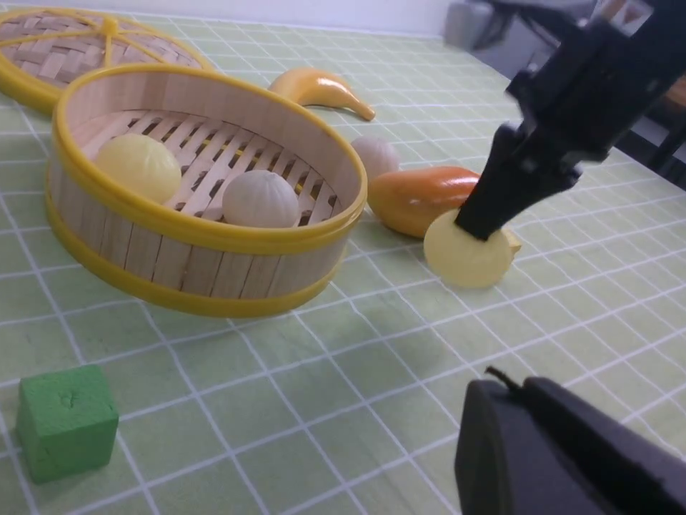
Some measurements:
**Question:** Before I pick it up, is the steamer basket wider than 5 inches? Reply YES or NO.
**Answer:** YES.

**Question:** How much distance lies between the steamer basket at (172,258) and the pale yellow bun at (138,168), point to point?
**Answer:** Estimated: 2.6 inches.

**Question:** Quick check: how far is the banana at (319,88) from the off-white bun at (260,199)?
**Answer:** Just about 12.5 inches.

